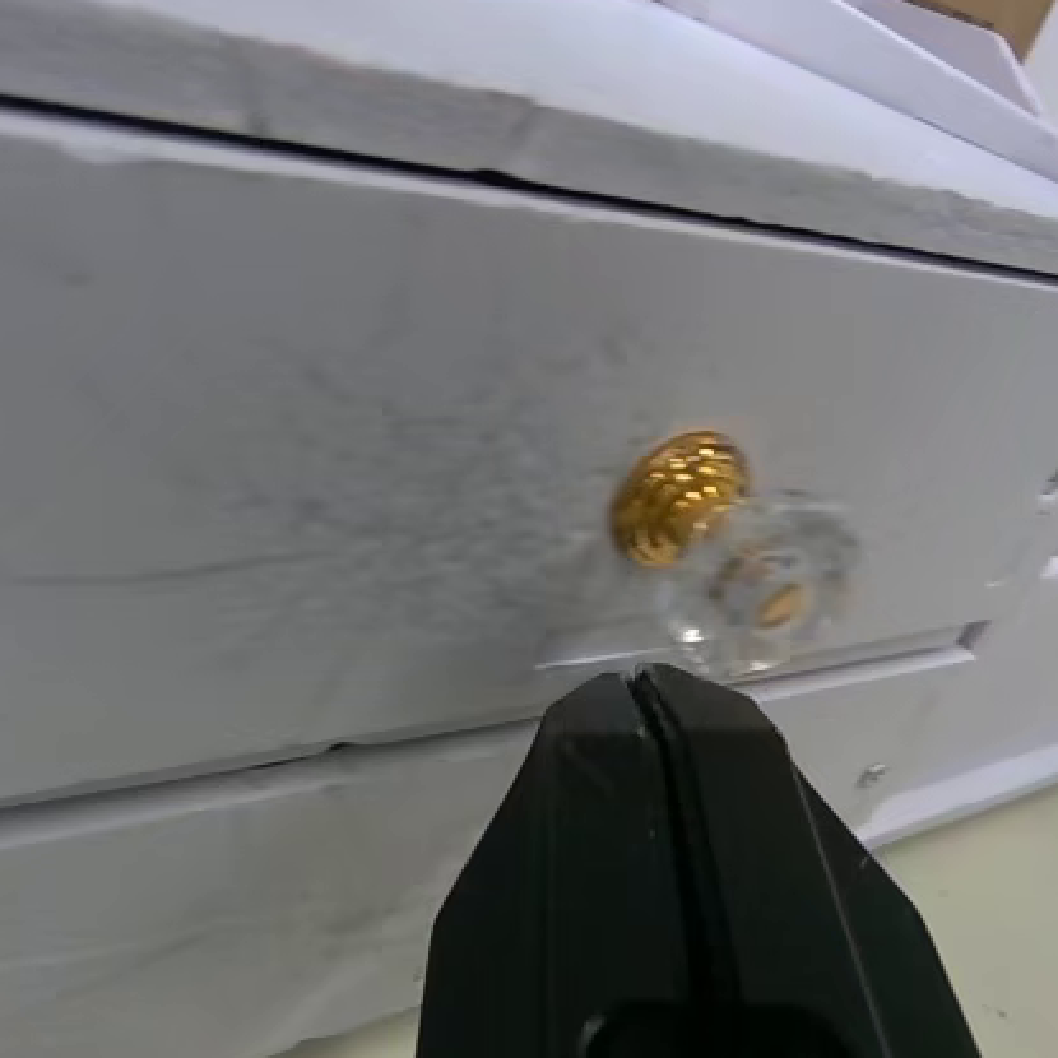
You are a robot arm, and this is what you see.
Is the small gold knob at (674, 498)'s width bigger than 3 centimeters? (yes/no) no
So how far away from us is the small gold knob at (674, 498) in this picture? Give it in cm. about 9.1 centimeters
